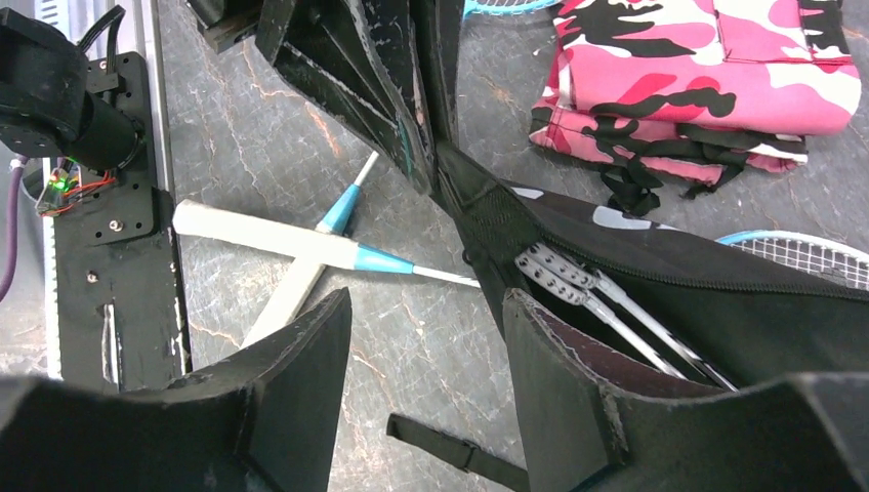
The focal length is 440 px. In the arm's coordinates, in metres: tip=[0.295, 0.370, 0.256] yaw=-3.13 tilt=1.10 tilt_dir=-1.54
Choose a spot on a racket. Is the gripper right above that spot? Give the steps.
Racket: pixel (819, 256)
Where the gripper would land: (443, 326)
Offset right in the image ≈ 0.317 m
Offset up in the image ≈ 0.054 m
Image right, in the arm's axes = (cos(yaw), sin(yaw)) = (cos(-3.13), sin(-3.13)) = (-1.000, -0.012)
Image up, in the arm's axes = (-sin(yaw), cos(yaw)) = (0.012, -1.000)
Move = offset right × image right + offset up × image up = 0.317 × (-1.000, -0.012) + 0.054 × (0.012, -1.000) = (-0.316, -0.058) m
Goal = tip + move = (0.295, 0.370) + (-0.316, -0.058) = (-0.021, 0.312) m
Distance to move = √((-0.316)² + (-0.058)²) = 0.321 m
Lined up (within 0.02 m)? 0.321 ≥ 0.02, so no
